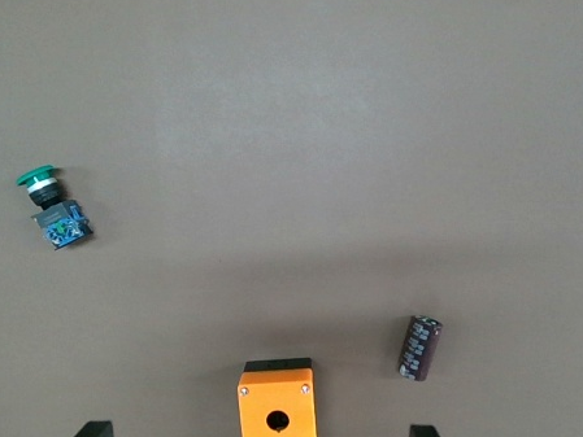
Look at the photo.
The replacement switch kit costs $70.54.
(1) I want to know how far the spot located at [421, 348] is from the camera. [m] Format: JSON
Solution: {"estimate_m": 0.505}
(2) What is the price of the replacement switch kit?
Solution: It costs $70.54.
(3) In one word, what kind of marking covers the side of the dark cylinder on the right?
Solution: Text
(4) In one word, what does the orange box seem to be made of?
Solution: Plastic
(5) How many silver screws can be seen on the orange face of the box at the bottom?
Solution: Two silver screws can be seen.
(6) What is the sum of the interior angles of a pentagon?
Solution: The interior angles of a pentagon add up to 540 degrees.
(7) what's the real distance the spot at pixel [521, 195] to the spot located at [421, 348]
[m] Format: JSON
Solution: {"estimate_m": 0.187}
